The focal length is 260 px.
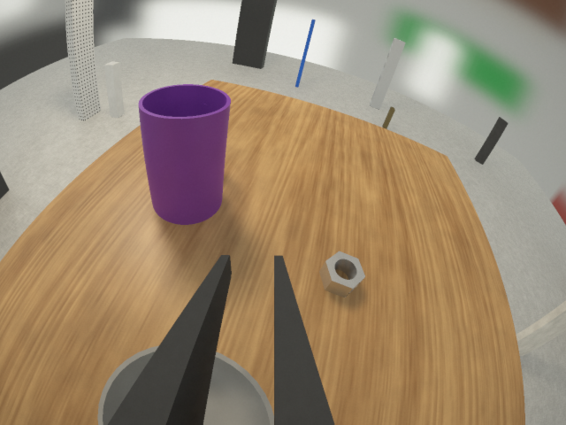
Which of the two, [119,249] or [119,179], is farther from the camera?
[119,179]

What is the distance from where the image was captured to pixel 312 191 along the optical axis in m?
0.294

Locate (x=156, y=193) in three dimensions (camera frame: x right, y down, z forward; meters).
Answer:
(-0.108, -0.016, 0.201)

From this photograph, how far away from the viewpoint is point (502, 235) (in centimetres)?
156.5

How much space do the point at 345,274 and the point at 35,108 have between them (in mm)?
2911

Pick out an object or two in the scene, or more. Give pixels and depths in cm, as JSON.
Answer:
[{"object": "nut", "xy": [345, 266], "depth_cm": 21.9}, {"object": "mug", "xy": [185, 150], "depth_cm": 16.8}]

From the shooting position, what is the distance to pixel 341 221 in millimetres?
270

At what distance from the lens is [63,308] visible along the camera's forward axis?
0.137 m

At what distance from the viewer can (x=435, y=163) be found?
0.449 m

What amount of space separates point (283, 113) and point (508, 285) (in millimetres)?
1782

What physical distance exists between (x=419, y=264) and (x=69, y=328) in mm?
329

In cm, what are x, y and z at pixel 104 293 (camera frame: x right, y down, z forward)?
(-13.6, 6.2, 15.8)

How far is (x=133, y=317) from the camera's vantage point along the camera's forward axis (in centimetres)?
15.4

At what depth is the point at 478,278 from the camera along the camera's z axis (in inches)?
9.97

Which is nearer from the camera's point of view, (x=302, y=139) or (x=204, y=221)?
(x=204, y=221)

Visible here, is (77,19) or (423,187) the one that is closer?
(423,187)

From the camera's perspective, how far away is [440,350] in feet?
0.594

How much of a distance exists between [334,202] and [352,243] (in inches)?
2.28
